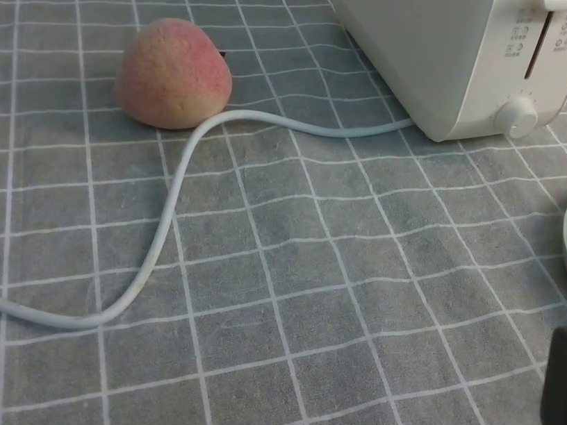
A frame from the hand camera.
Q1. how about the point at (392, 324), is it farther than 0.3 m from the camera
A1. yes

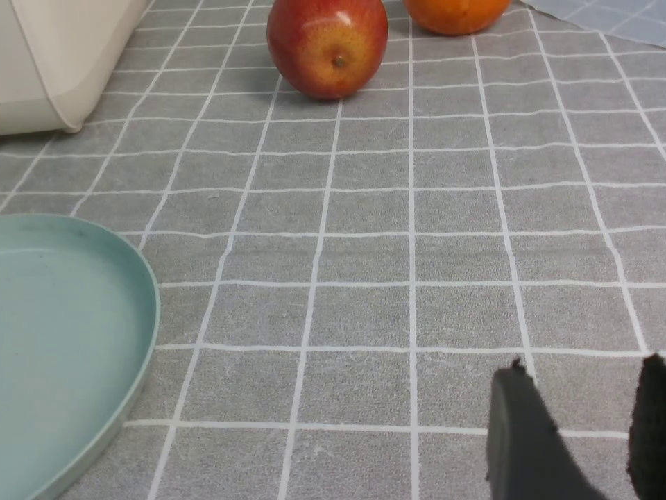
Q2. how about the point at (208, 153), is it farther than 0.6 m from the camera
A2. no

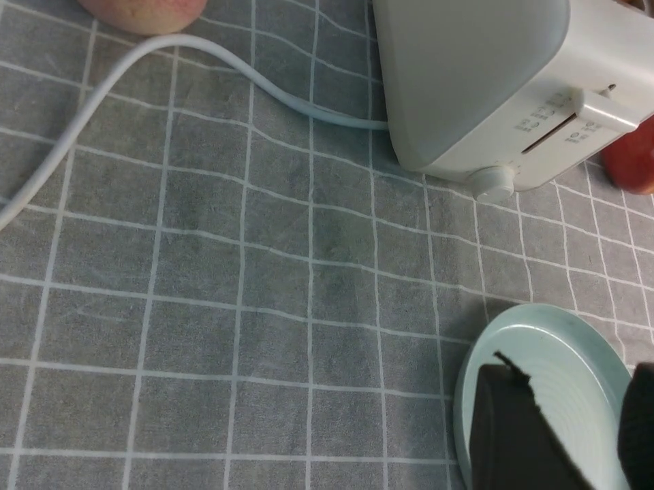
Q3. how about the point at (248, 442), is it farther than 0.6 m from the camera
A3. no

